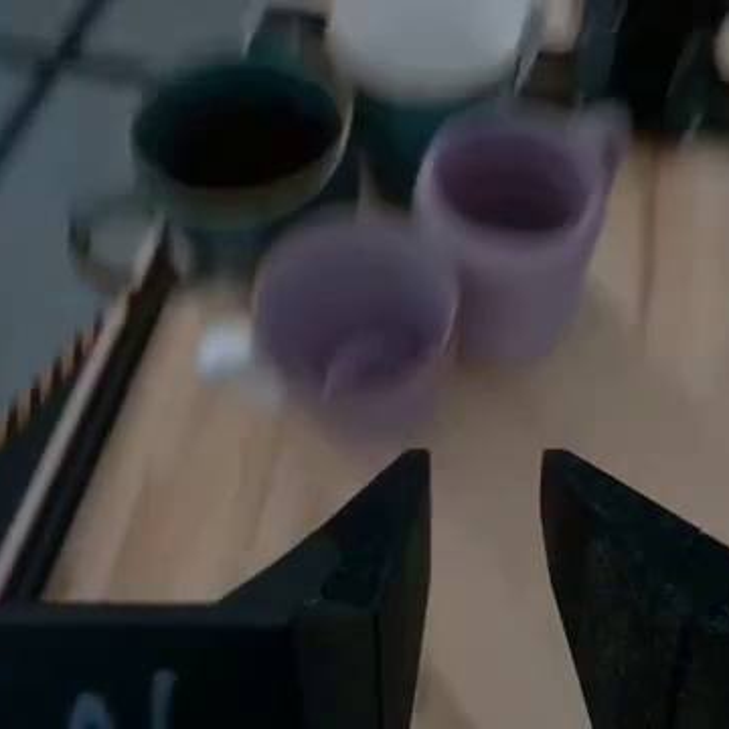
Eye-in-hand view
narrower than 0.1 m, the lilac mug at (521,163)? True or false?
True.
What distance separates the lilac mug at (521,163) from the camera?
Estimated at 0.311 m.
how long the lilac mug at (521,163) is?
0.129 m.
